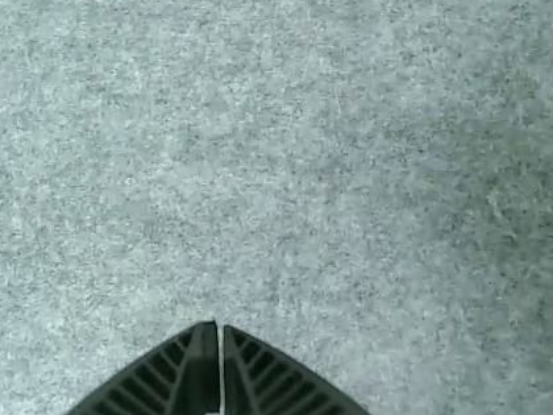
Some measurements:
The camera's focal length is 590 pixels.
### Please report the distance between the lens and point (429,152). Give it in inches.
It's roughly 11.4in from the lens.

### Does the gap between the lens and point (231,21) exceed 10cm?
Yes

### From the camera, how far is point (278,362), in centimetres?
Approximately 11.6cm.

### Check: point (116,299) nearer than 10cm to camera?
No

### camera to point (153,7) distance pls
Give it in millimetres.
Roughly 309mm.

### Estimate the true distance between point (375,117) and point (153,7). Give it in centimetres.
I get 12.7cm.

